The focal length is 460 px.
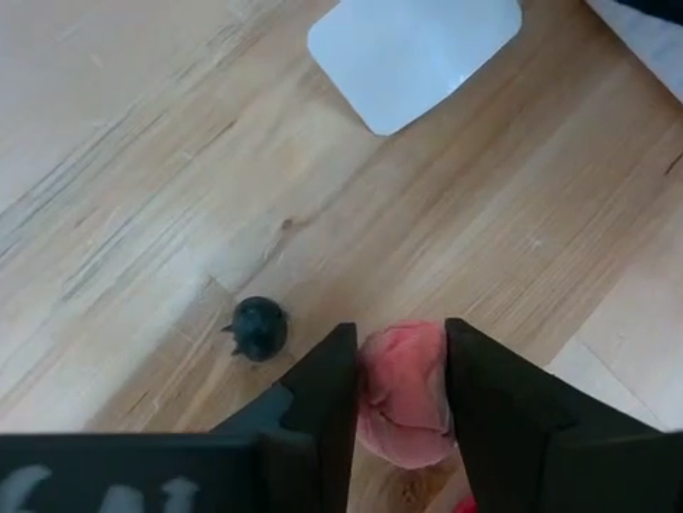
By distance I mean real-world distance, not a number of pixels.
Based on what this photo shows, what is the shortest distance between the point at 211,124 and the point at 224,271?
0.131 feet

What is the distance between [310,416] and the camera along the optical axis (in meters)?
0.063

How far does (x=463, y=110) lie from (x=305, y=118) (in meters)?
0.046

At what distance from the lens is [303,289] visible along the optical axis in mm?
125

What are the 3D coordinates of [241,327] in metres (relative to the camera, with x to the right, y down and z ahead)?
(-0.024, 0.017, 0.113)

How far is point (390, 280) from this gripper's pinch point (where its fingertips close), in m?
0.023

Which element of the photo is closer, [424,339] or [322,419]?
[322,419]

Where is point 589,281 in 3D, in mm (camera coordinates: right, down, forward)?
(73, 7, 132)

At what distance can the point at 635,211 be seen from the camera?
0.136 metres

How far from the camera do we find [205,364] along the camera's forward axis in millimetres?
120

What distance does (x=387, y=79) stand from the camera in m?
0.121

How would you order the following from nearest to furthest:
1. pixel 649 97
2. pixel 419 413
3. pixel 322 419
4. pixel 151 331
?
pixel 322 419, pixel 419 413, pixel 151 331, pixel 649 97

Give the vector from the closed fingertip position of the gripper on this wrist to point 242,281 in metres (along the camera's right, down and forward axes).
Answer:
(-0.040, -0.014, 0.014)

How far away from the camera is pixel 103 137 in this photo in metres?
0.123

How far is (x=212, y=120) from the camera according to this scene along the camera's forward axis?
0.126 metres

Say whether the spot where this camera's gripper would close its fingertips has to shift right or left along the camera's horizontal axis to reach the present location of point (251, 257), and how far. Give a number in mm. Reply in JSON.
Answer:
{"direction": "left", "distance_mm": 38}

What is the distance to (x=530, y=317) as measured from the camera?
130 millimetres

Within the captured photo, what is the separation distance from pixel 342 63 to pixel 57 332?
0.100m

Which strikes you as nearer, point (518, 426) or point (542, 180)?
point (518, 426)

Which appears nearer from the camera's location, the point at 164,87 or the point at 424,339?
the point at 424,339

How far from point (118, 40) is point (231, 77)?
3.1 centimetres

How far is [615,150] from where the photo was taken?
0.450 ft

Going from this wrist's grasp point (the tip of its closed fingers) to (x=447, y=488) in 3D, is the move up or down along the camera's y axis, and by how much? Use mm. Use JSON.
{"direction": "down", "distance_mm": 43}

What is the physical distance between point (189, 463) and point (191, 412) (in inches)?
3.56

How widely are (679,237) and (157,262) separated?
0.500ft

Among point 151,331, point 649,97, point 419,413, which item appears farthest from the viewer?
point 649,97

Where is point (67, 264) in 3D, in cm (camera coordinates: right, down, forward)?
(-7.0, 0.2, 11.9)
